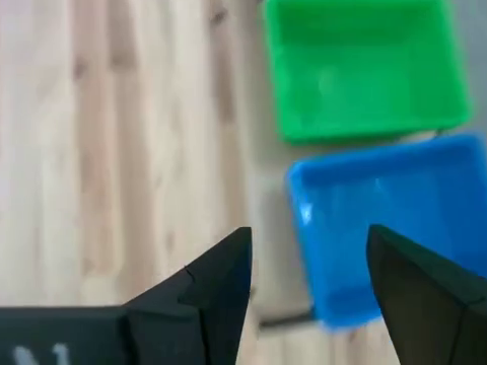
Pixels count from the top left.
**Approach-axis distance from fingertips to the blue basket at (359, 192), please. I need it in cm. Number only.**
31.7

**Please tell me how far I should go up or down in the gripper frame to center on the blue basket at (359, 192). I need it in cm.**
11.1 down

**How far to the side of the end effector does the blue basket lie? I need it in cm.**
9.9 right

